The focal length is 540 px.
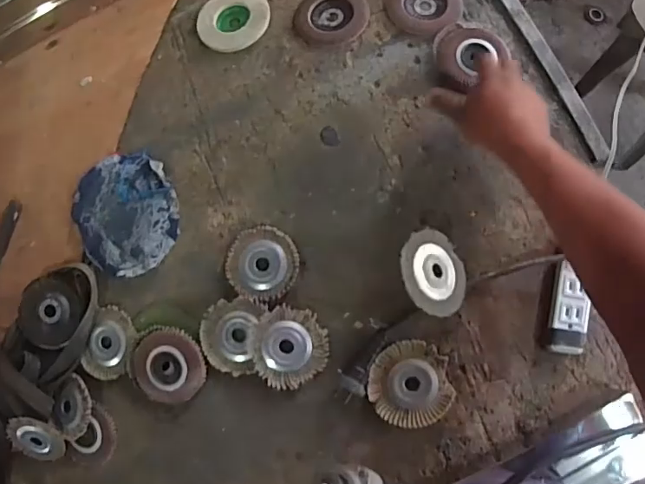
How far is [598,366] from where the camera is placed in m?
0.539

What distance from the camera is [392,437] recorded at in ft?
1.792

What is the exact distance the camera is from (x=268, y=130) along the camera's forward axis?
626mm

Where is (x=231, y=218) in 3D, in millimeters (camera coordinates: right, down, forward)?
(-105, -26, 610)

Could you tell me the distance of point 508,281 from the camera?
574 millimetres

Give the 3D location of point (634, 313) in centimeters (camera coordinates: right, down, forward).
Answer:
(22.2, 5.4, 33.4)

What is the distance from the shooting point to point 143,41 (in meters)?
0.662

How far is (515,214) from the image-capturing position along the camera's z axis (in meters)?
0.583

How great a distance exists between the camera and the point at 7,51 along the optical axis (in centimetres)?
68.4

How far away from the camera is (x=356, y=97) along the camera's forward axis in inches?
24.62

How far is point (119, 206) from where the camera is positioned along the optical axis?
60.6 cm

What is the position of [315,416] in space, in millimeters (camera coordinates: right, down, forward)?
(-11, 188, 559)
